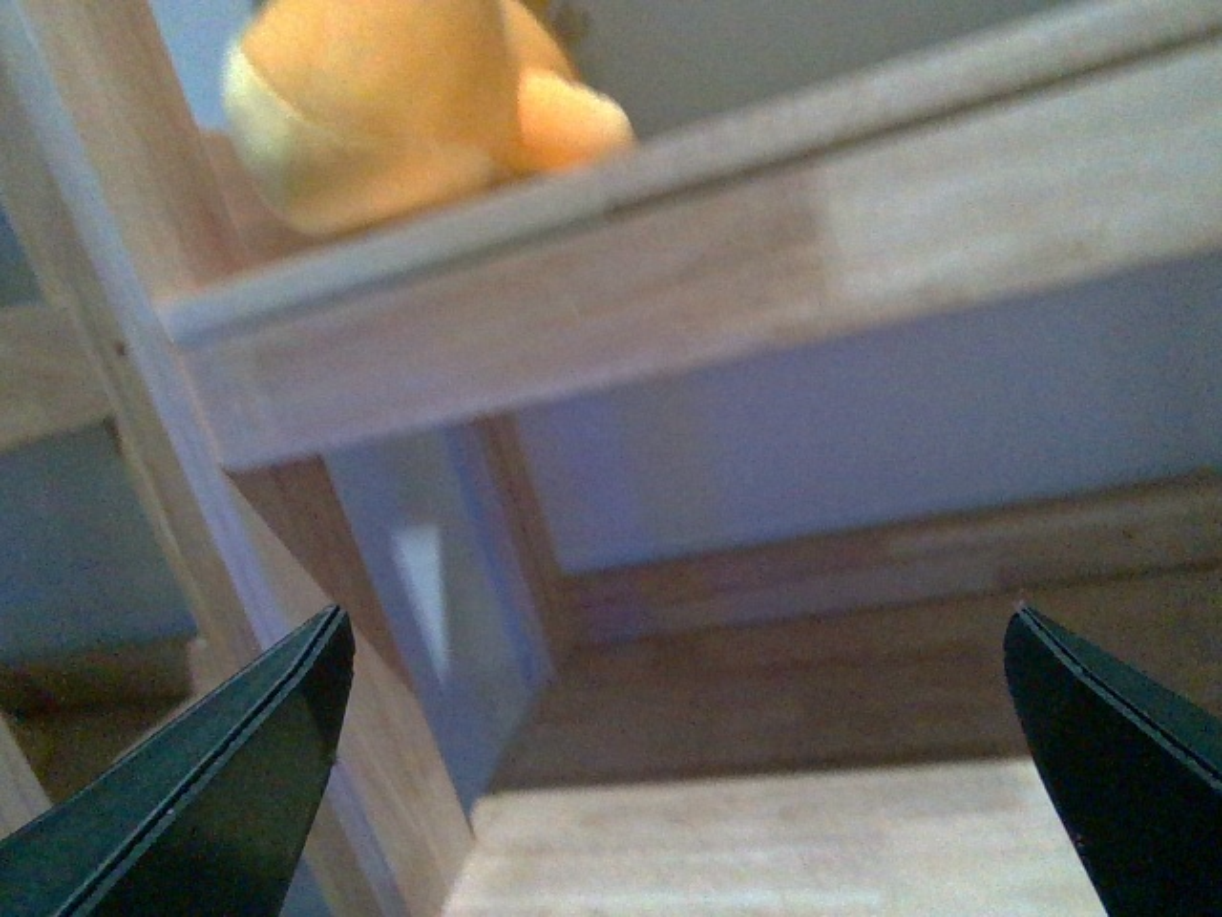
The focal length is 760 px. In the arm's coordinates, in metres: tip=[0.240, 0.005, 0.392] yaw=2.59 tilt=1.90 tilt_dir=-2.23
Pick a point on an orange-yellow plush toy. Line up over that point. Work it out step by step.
Orange-yellow plush toy: at (400, 98)
Going straight down, the gripper lands: below the image
Gap right in the image ≈ -0.043 m
Gap up in the image ≈ 0.183 m
Image right, in the arm's axes = (cos(yaw), sin(yaw)) = (cos(2.59), sin(2.59)) = (-0.852, 0.524)
Image up, in the arm's axes = (-sin(yaw), cos(yaw)) = (-0.524, -0.852)
Move = gap right × image right + gap up × image up = -0.043 × (-0.852, 0.524) + 0.183 × (-0.524, -0.852) = (-0.059, -0.178) m
Target = tip + move = (0.240, 0.005) + (-0.059, -0.178) = (0.181, -0.173) m
Length of the move = √((-0.059)² + (-0.178)²) = 0.188 m
Lined up already (within 0.02 m)? 0.188 ≥ 0.02, so no
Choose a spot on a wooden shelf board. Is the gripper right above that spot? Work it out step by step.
Wooden shelf board: at (764, 230)
Going straight down, the gripper lands: below the image
Gap right in the image ≈ 0.058 m
Gap up in the image ≈ 0.146 m
Image right, in the arm's axes = (cos(yaw), sin(yaw)) = (cos(2.59), sin(2.59)) = (-0.852, 0.524)
Image up, in the arm's axes = (-sin(yaw), cos(yaw)) = (-0.524, -0.852)
Move = gap right × image right + gap up × image up = 0.058 × (-0.852, 0.524) + 0.146 × (-0.524, -0.852) = (-0.126, -0.094) m
Target = tip + move = (0.240, 0.005) + (-0.126, -0.094) = (0.114, -0.089) m
Length of the move = √((-0.126)² + (-0.094)²) = 0.157 m
Lined up (within 0.02 m)? 0.157 ≥ 0.02, so no
